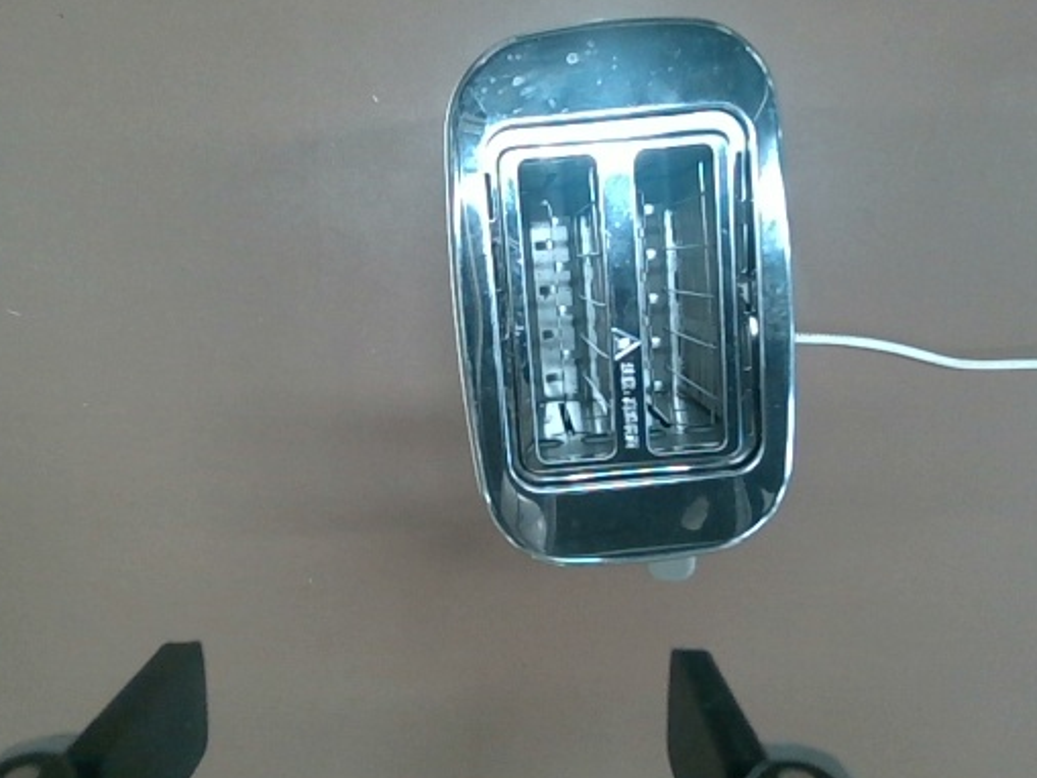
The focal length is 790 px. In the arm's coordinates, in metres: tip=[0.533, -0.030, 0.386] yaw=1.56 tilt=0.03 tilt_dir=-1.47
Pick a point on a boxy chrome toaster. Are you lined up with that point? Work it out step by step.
Boxy chrome toaster: at (620, 235)
Spot straight below the gripper: (481, 452)
Gap right in the image ≈ 0.065 m
Gap up in the image ≈ 0.102 m
Image right, in the arm's axes = (cos(yaw), sin(yaw)) = (cos(1.56), sin(1.56)) = (0.011, 1.000)
Image up, in the arm's axes = (-sin(yaw), cos(yaw)) = (-1.000, 0.011)
Move = gap right × image right + gap up × image up = 0.065 × (0.011, 1.000) + 0.102 × (-1.000, 0.011) = (-0.101, 0.066) m
New position = tip + move = (0.533, -0.030) + (-0.101, 0.066) = (0.432, 0.036) m
Length of the move = √((-0.101)² + 0.066²) = 0.121 m
Lined up (within 0.02 m)? 0.121 ≥ 0.02, so no
